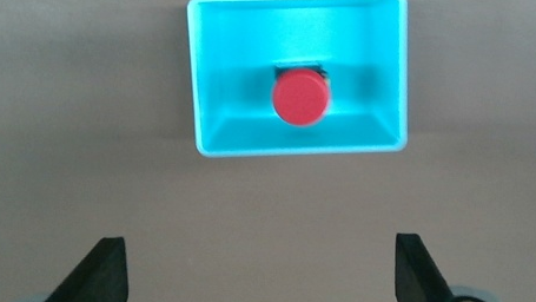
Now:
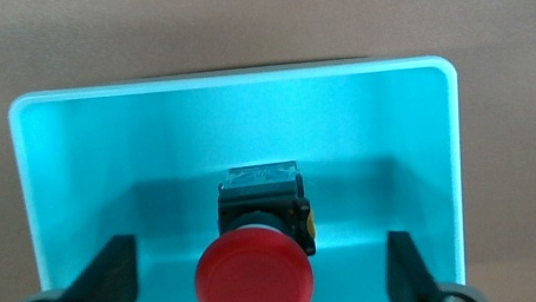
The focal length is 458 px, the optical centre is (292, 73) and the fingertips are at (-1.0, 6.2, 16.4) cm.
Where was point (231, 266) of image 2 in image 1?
[289, 84]
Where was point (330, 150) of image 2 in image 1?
[338, 57]
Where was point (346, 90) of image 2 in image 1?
[349, 21]
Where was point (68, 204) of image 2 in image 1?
[205, 64]
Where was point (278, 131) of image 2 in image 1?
[309, 42]
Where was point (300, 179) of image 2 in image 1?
[321, 65]
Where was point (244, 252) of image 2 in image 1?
[296, 78]
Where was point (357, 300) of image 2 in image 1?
[349, 133]
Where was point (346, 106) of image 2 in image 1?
[348, 31]
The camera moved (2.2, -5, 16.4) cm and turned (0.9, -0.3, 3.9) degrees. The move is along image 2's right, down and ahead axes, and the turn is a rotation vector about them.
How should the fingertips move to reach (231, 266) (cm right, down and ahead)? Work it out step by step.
In image 1: (289, 84)
Lens distortion: small
Without the rotation = (289, 84) rotated by (-0.9, 0.3, -3.9) degrees = (292, 91)
Disparity in y = 91 - 266 = -175 px
Pixels from centre = 91 - 73 = 18 px
Depth = (focal length · move down - pixels from centre · move ahead) / disparity = (458 · (-5) - 18 · 16.4) / (-175) = (-2290 - 295.2) / (-175) = -2585.2 / (-175) = 14.8 cm
Right of the camera = (x - centre x) · depth / focal length = (231 - 292) · 14.8 / 458 = -2.0 cm
Down from the camera = (y - centre y) · depth / focal length = (266 - 73) · 14.8 / 458 = 6.2 cm
From the fingertips = (right, down, depth) - fingertips = (-2.0, 6.2, 14.8) - (-1.0, 6.2, 16.4) = (-1.0, 0.0, -1.6) cm
Is that point where the fingertips would close? yes
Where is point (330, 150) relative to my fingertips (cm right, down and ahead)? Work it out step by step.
In image 1: (338, 57)
Lens distortion: small
Without the rotation = (338, 57) rotated by (-0.9, 0.3, -3.9) degrees = (339, 61)
Disparity in y = 61 - 150 = -89 px
Pixels from centre = 61 - 73 = -12 px
Depth = (focal length · move down - pixels from centre · move ahead) / disparity = (458 · (-5) - (-12) · 16.4) / (-89) = (-2290 - (-196.8)) / (-89) = -2093.2 / (-89) = 23.5 cm
Right of the camera = (x - centre x) · depth / focal length = (330 - 292) · 23.5 / 458 = 1.9 cm
Down from the camera = (y - centre y) · depth / focal length = (150 - 73) · 23.5 / 458 = 4.0 cm
From the fingertips = (right, down, depth) - fingertips = (1.9, 4.0, 23.5) - (-1.0, 6.2, 16.4) = (2.9, -2.2, 7.1) cm
Is that point where the fingertips would close? no
